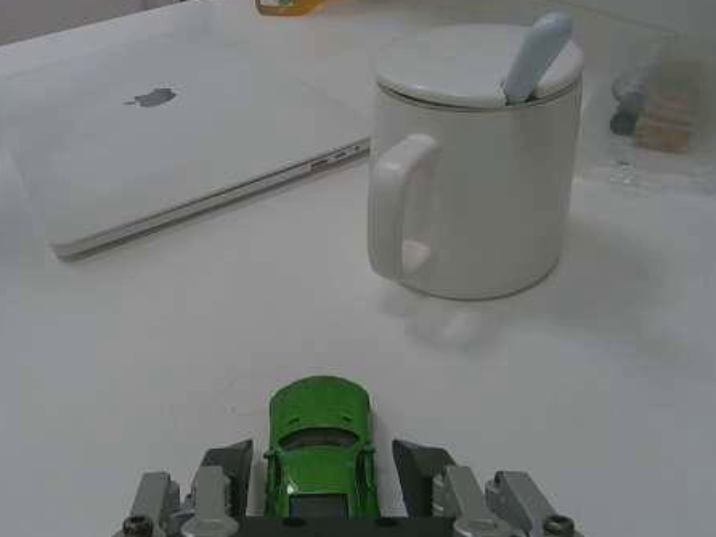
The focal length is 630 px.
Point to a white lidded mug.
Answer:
[477,161]

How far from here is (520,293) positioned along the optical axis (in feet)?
0.94

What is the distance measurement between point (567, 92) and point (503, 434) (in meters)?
0.13

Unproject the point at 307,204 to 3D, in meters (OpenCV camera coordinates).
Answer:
(-0.028, -0.035, 0.351)

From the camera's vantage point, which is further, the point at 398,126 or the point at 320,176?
the point at 320,176

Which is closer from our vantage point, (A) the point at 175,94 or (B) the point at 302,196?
(B) the point at 302,196

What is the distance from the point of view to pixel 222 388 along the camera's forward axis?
0.805 ft

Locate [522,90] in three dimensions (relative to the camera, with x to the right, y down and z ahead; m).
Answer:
(0.056, -0.060, 0.226)

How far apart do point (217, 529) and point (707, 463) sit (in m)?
0.17

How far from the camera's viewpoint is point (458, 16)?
596 millimetres

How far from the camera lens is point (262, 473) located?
21.2 centimetres

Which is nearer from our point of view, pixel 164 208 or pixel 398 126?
pixel 398 126

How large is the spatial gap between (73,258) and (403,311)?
0.18 meters

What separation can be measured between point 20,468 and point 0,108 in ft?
1.16

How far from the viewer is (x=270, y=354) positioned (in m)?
0.26

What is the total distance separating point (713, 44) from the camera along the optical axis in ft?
1.60

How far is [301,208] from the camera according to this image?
13.72 inches

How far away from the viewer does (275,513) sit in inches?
7.22
